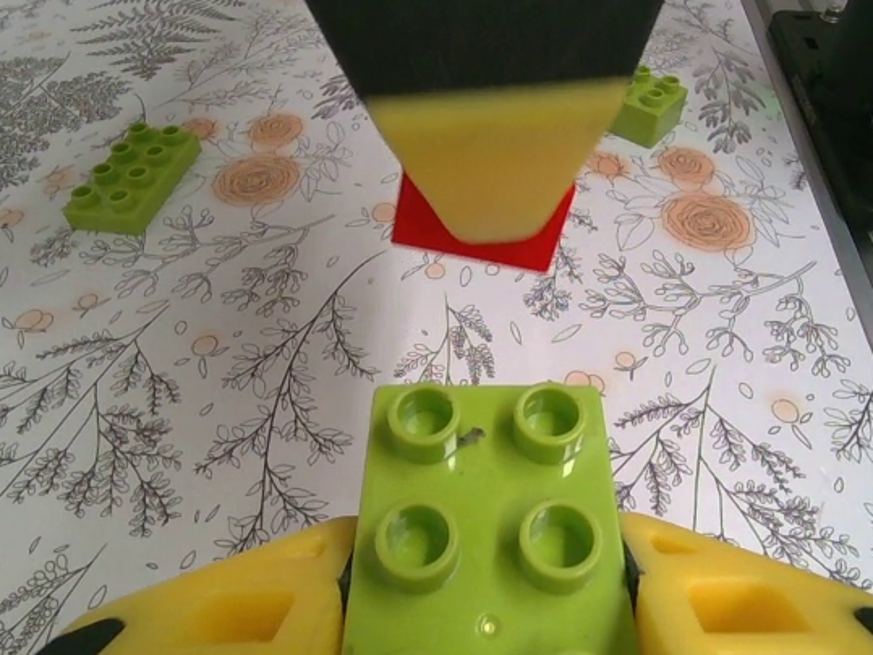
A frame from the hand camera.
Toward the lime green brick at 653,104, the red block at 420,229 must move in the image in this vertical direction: up.
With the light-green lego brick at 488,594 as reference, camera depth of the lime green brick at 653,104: farther.
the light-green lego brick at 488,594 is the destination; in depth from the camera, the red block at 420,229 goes closer
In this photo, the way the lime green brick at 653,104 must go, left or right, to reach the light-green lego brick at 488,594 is left.
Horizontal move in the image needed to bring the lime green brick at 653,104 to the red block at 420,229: left.
